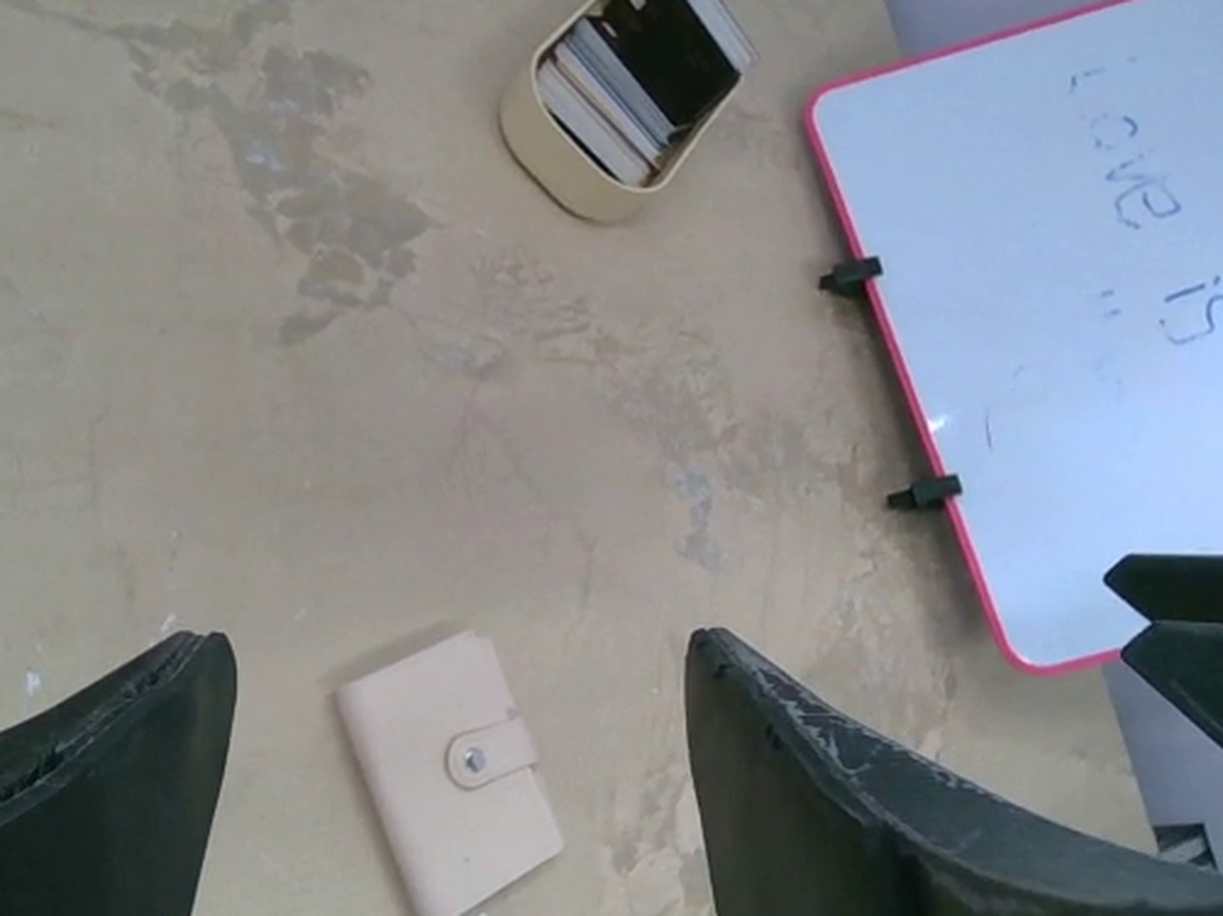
Edge to edge, how wide is the wallet located at (440, 741), in inches? A rough figure will do. Answer: A gripper closing on the wallet located at (440, 741) needs an opening of about 3 inches.
distance from camera to the wallet located at (440, 741), in inches? A rough figure will do. Answer: Along the camera's viewing axis, the wallet located at (440, 741) is 18 inches out.
